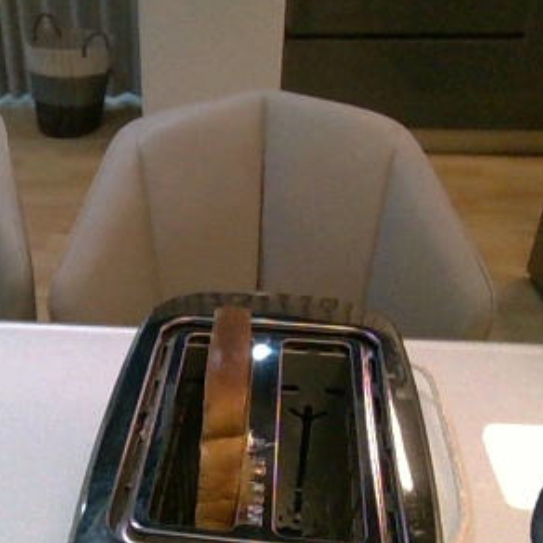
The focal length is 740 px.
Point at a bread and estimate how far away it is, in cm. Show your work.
Location: (222, 415)
Edges: (203, 416), (249, 419)
Span in the image = sqrt((249 - 203)^2 + (419 - 416)^2) = 46 px
Actual span ≈ 2.0 cm
Depth = focal length * actual span / span in the image = 740 * 2.0 / 46 = 32.2 cm
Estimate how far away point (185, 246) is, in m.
0.889
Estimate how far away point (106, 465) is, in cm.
33.2
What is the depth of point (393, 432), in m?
0.350
